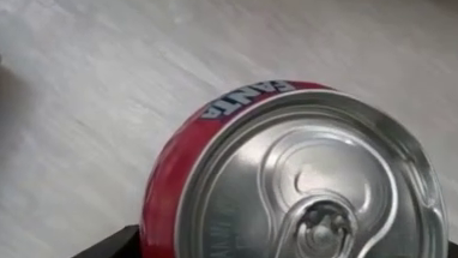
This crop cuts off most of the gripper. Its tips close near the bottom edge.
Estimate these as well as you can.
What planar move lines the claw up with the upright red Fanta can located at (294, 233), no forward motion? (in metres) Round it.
0.00 m to the right / 0.02 m up
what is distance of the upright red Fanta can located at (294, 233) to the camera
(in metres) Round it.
around 0.08 m
